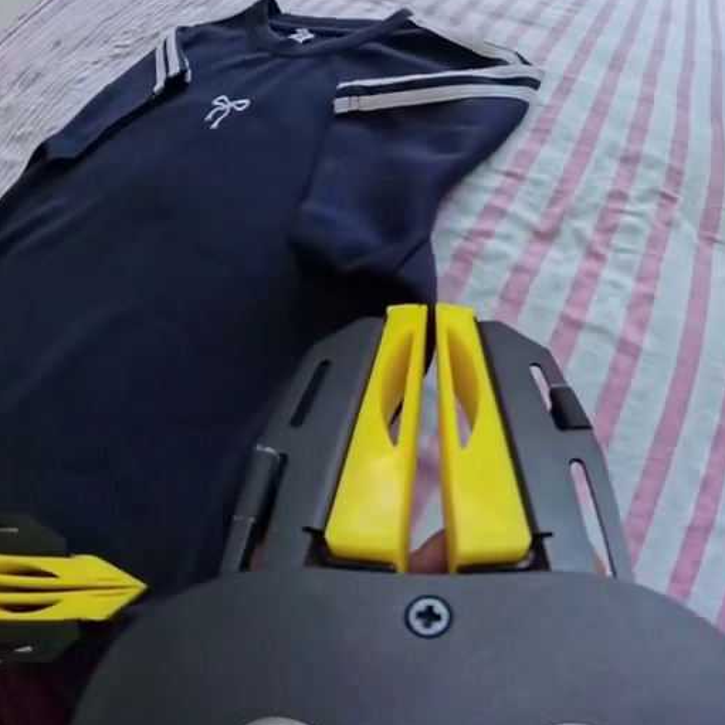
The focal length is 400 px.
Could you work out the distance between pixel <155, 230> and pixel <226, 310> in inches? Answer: 5.3
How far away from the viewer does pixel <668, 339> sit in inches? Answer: 8.9
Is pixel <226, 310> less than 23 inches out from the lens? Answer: Yes
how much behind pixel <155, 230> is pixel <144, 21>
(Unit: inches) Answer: 10.6
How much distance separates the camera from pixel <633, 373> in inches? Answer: 9.0
